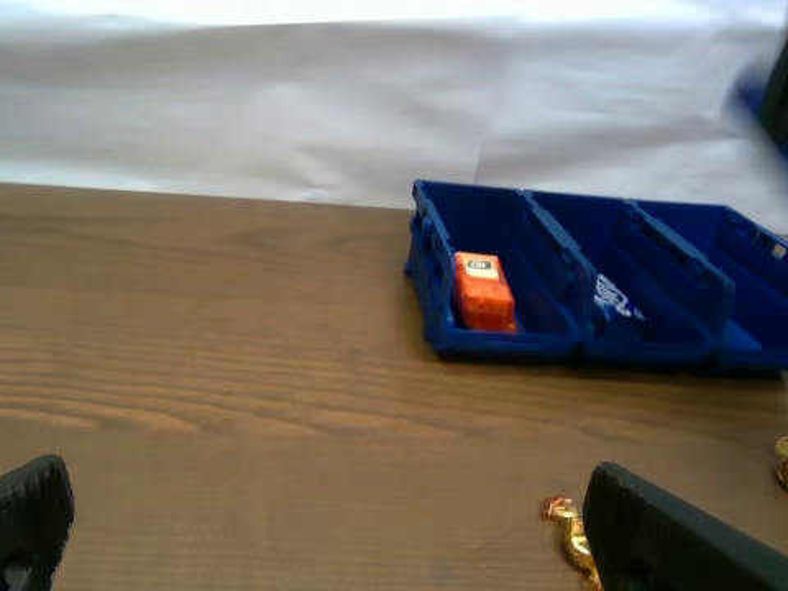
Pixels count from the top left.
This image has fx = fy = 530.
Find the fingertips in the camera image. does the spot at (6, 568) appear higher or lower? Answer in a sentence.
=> In the camera image, the spot at (6, 568) appears lower than the fingertips.
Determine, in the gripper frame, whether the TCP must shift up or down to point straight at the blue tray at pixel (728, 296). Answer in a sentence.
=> In the gripper's own frame, pointing straight at the blue tray at pixel (728, 296) requires the gripper to move down.
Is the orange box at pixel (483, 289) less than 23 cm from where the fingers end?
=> Nope
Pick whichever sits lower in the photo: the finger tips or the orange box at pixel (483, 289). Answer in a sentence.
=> In the photo, the finger tips appear lower than the orange box at pixel (483, 289).
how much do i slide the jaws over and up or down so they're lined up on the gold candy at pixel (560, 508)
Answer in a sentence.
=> Correction is 12.3 cm to the right and 15.6 cm down.
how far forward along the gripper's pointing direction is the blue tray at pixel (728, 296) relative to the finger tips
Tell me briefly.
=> 27.4 cm or so.
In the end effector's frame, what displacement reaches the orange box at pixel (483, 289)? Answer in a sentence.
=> In gripper coordinates, the offset from the fingertips to the orange box at pixel (483, 289) is 10.5 cm to the right, 9.8 cm down and 29.4 cm forward.
